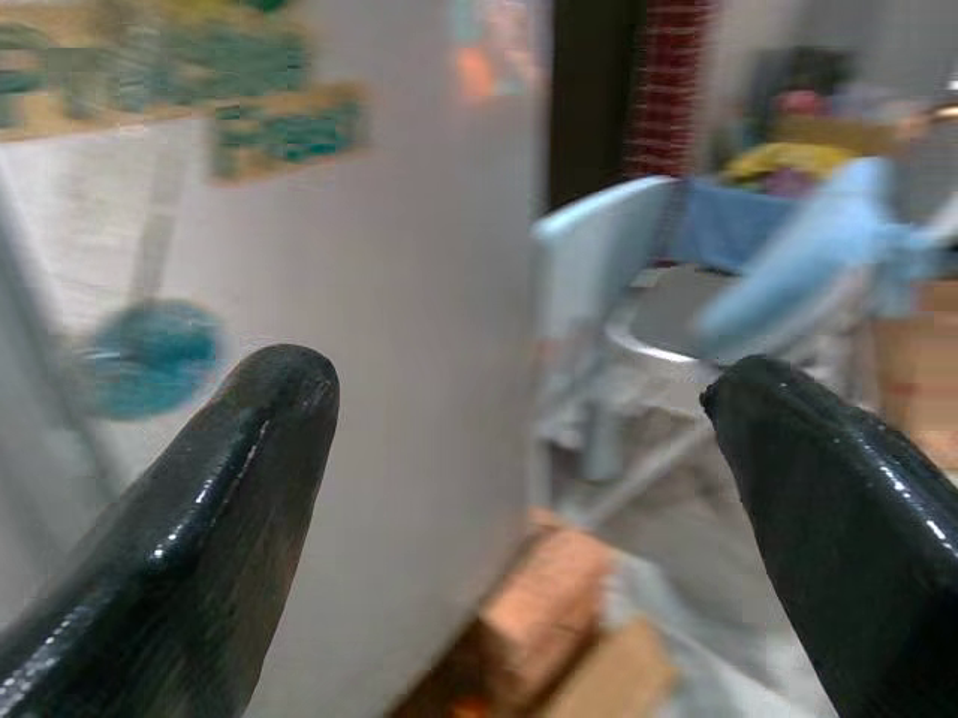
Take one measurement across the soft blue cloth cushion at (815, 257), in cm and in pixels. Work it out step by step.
Actual size ≈ 37.2 cm
Edges: (714, 359), (889, 184)
Size in pixels = √((889 − 714)² + (359 − 184)²) = 247 px
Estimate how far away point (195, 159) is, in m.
0.324
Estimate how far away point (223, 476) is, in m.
0.064
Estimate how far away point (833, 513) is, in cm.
7.3
